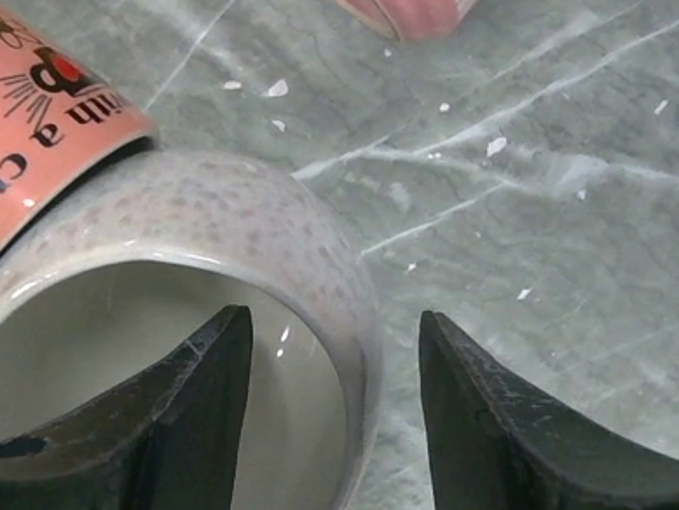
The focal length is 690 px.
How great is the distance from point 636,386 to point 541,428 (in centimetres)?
16.8

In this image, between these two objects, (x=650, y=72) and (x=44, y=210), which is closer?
(x=44, y=210)

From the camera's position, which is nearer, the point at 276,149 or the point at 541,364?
the point at 276,149

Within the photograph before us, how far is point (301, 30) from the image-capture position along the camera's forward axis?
0.192 m

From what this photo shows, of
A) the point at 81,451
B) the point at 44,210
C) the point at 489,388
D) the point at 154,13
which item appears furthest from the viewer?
the point at 154,13

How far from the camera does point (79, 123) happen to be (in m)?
0.141

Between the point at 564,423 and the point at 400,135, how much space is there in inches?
5.06

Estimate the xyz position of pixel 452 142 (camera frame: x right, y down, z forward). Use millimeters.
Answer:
(34, -34, 204)

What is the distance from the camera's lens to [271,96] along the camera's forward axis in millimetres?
197

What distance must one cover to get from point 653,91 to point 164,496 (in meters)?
0.185

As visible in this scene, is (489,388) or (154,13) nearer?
(489,388)

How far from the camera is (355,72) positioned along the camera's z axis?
0.197 m

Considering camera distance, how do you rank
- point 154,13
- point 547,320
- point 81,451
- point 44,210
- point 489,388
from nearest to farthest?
1. point 81,451
2. point 489,388
3. point 44,210
4. point 154,13
5. point 547,320

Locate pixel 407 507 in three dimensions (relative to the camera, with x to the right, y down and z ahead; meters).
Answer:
(0.024, 0.087, 0.239)

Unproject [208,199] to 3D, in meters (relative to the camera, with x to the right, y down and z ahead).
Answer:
(-0.025, -0.011, 0.132)

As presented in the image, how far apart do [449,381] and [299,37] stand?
11.6 centimetres

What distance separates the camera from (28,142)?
134 millimetres

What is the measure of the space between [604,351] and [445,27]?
13.5 cm

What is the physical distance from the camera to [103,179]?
142 mm

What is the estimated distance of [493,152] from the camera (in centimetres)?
20.6

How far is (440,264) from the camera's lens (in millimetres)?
215

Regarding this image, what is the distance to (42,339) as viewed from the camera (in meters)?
0.152

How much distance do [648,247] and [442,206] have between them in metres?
0.069
